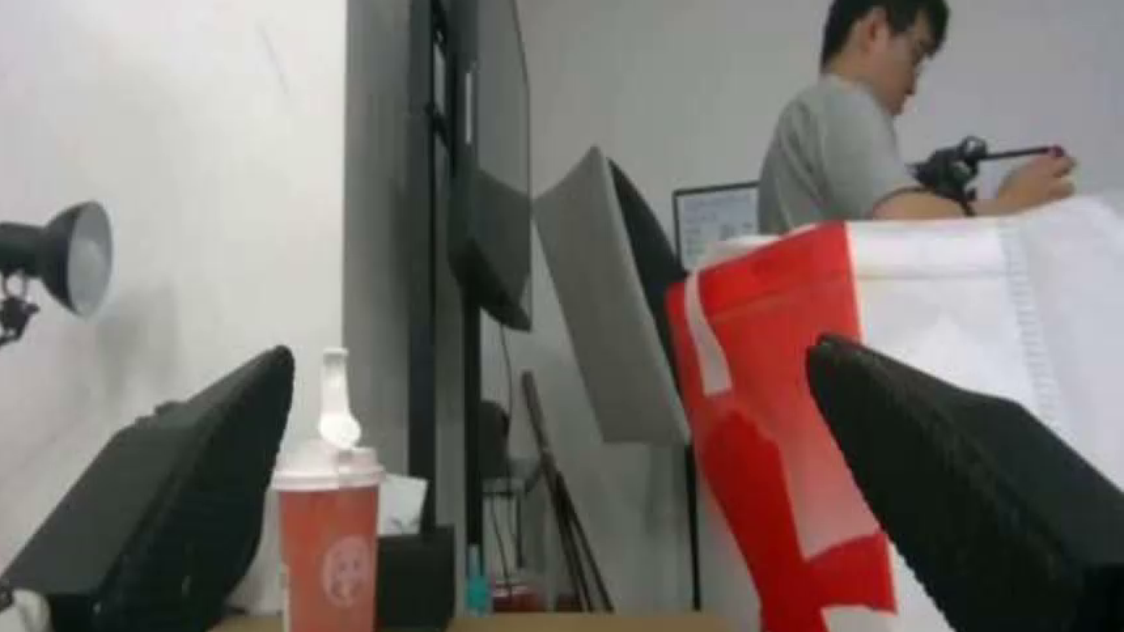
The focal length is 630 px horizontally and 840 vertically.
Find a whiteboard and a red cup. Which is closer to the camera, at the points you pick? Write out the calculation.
Whiteboard: at (716, 212), depth ≈ 278.2 cm
Red cup: at (327, 526), depth ≈ 46.5 cm
Depths: 46.5 < 278.2
Closer to the camera: red cup
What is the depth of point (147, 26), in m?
1.098
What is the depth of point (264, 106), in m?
1.054
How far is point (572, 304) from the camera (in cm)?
215.4
